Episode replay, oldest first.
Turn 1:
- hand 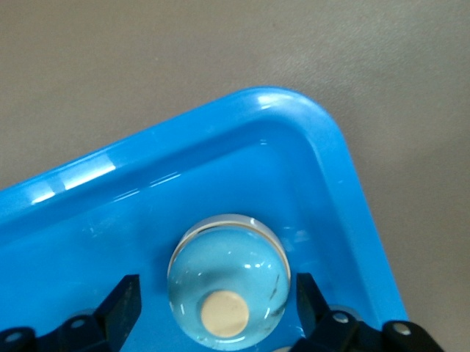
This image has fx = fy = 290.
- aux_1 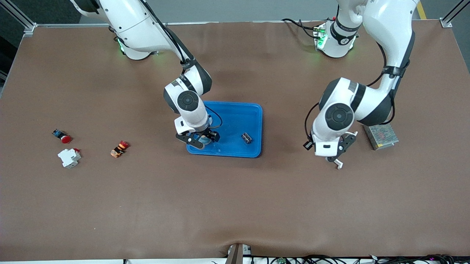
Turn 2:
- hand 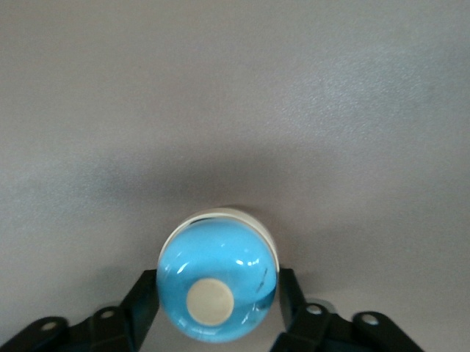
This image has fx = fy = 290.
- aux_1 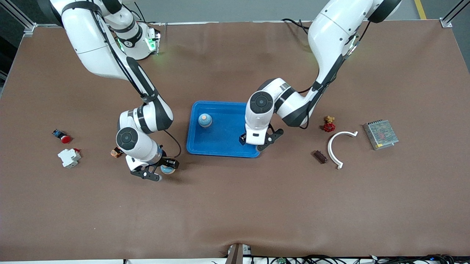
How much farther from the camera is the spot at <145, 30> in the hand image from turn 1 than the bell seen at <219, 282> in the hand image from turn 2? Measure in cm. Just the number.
3.3

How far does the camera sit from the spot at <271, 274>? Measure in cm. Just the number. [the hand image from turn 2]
12.5

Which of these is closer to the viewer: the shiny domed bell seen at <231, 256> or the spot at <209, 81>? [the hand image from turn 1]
shiny domed bell seen at <231, 256>

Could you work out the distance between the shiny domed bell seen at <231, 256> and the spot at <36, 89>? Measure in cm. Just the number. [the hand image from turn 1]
13.9

